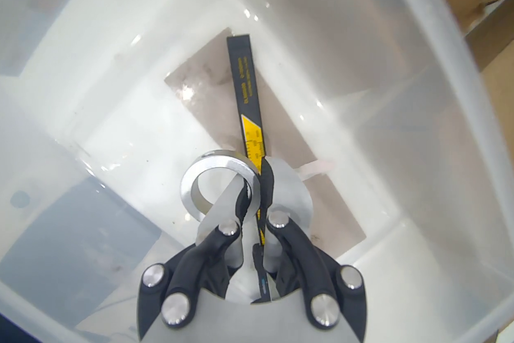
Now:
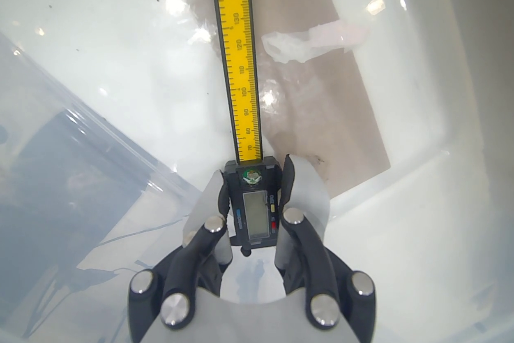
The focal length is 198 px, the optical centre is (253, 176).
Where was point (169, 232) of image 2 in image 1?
hidden
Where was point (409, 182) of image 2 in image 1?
[381, 247]
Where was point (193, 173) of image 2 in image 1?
hidden
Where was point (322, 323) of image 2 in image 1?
on the gripper
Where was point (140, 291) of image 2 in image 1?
on the gripper
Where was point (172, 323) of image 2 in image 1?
on the gripper
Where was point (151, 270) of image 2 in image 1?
on the gripper
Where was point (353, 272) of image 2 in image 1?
on the gripper
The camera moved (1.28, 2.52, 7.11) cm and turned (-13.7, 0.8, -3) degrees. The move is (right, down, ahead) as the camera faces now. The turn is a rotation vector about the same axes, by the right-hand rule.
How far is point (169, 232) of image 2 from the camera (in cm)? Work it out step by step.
In image 1: hidden, so can't triangulate
Estimated depth ≈ 15.4 cm
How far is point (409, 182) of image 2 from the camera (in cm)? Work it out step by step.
In image 1: (381, 247)
Lens distortion: small
With the camera's turn undone = (381, 247) rotated by (13.7, -0.8, 3) degrees = (368, 203)
Disparity in x = 368 − 409 = -41 px
Pixels from centre = 368 − 253 = 115 px
Depth = (focal length × move right − pixels from centre × move ahead) ÷ disparity = (198 × 1.28 − 115 × 7.11) ÷ (-41) = (253.44 − 817.65) ÷ (-41) = -564.21 ÷ (-41) = 13.8 cm
